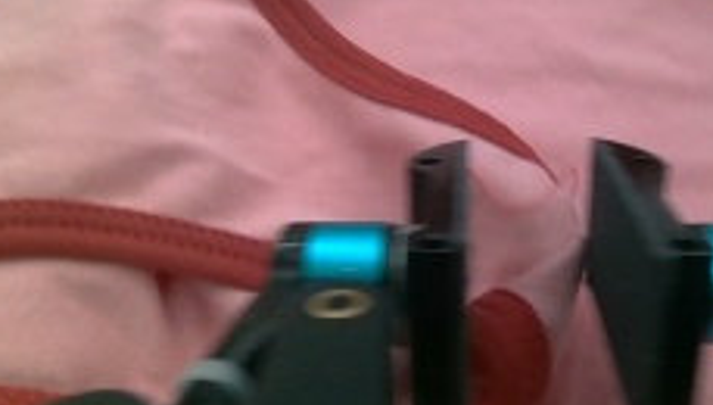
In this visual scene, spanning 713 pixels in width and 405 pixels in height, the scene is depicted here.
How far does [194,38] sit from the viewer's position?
0.504 feet

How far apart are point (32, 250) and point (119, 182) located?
0.060ft

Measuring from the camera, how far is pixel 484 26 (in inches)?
6.65

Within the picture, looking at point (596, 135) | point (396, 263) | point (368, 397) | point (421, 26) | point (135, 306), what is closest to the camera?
point (368, 397)

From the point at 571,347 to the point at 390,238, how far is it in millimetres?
38

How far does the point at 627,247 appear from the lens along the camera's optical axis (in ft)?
0.272

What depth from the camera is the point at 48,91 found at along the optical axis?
13.9 cm

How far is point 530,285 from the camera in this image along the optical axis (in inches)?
3.76

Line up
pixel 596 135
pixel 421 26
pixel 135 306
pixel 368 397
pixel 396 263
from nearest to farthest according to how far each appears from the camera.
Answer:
pixel 368 397
pixel 396 263
pixel 135 306
pixel 596 135
pixel 421 26

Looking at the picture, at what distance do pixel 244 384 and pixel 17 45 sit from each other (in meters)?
0.107

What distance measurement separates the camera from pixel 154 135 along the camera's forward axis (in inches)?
5.34

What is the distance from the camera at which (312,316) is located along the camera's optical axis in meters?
0.073

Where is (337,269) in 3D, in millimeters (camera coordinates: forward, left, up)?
(83, 2, -8)

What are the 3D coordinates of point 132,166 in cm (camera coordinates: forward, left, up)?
(13.2, 4.0, 0.7)

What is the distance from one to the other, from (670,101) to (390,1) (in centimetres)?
7.5

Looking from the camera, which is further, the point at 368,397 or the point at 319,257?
the point at 319,257

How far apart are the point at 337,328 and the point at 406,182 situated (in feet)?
0.196

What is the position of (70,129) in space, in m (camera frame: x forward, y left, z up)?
(0.134, 0.052, 0.014)

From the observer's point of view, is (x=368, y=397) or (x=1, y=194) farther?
(x=1, y=194)

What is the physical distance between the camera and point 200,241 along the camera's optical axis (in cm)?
10.4

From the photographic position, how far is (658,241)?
0.074 meters

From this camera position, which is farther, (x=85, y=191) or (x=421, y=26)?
(x=421, y=26)
